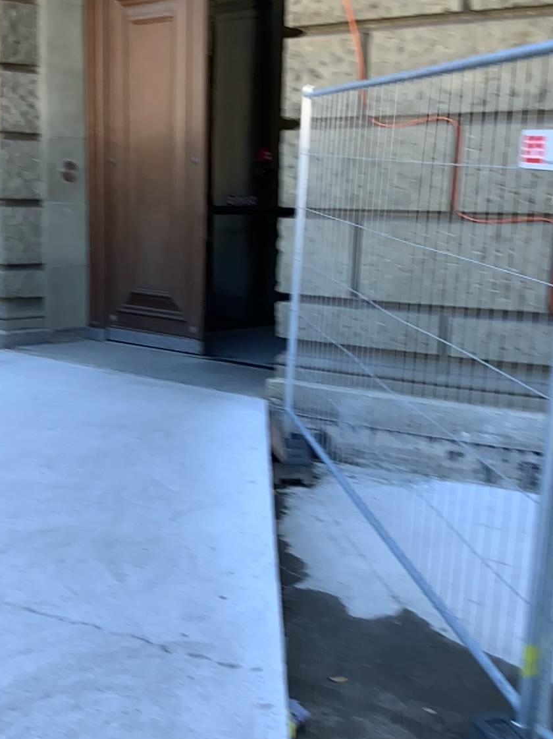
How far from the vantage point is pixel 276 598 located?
161 inches

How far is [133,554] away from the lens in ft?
13.5

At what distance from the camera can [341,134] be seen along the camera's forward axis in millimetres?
4773

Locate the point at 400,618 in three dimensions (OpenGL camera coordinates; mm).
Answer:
(471, -947, -4008)

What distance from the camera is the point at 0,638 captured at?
132 inches

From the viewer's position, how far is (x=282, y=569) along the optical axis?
4523mm

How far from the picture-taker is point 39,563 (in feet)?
13.0

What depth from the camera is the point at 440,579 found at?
439 centimetres

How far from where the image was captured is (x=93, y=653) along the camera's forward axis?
3.29 meters

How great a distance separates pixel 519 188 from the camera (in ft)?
9.79
